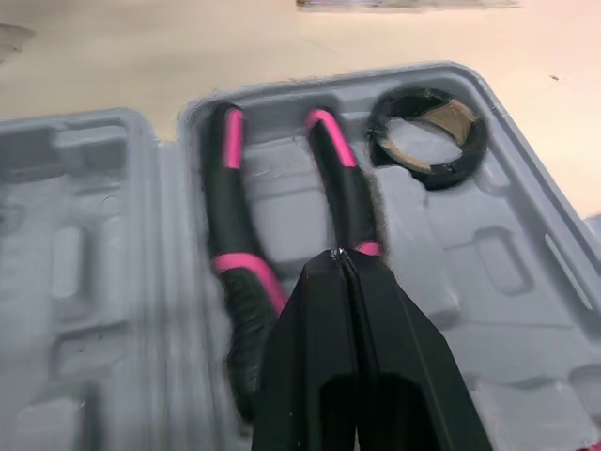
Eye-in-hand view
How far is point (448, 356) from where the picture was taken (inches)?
Roughly 2.4 inches.

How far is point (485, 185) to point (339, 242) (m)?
Roughly 0.071 metres.

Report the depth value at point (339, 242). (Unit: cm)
Roughly 12.0 centimetres.

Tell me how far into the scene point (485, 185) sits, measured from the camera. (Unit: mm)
Roughly 147 millimetres.

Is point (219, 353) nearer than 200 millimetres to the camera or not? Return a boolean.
True

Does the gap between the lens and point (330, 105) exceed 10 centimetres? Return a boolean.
True

